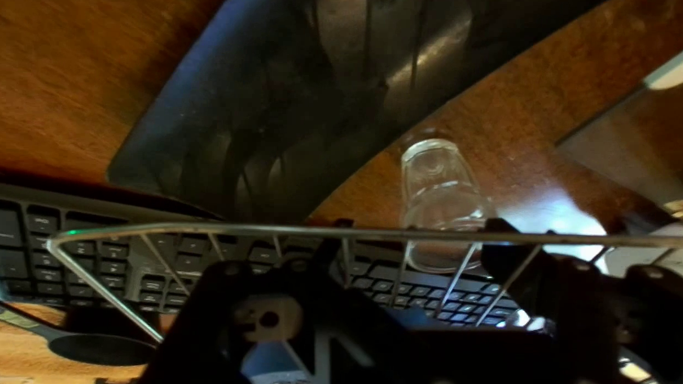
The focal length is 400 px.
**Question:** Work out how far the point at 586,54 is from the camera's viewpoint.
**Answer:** 19.2 centimeters from the camera.

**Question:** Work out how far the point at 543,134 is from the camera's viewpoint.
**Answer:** 23.5 centimeters from the camera.

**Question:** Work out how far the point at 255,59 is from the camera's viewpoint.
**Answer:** 15.6 centimeters from the camera.

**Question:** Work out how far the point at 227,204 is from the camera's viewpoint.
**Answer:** 21.8 centimeters from the camera.

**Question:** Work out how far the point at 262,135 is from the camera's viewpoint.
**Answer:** 18.5 centimeters from the camera.

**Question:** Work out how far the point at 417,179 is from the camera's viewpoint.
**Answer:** 21.7 centimeters from the camera.

